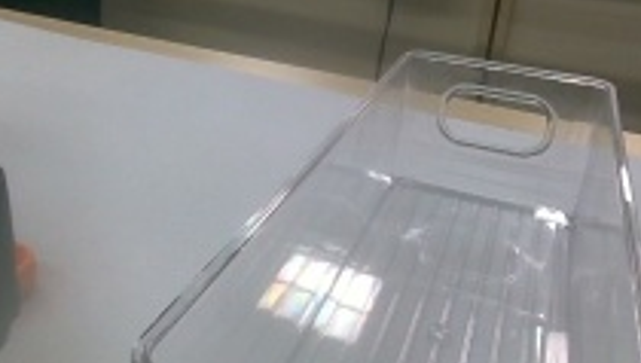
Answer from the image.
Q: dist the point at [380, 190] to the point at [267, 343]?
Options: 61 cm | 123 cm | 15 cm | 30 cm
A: 15 cm
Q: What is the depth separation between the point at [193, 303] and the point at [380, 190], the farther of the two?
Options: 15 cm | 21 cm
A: 21 cm
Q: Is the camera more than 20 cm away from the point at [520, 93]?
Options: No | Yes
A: Yes
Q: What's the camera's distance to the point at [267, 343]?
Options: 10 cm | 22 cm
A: 22 cm
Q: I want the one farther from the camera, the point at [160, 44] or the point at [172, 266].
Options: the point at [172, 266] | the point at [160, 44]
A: the point at [160, 44]
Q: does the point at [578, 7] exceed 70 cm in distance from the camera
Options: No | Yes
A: Yes
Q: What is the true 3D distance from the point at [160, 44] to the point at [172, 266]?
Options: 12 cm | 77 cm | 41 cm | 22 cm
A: 41 cm
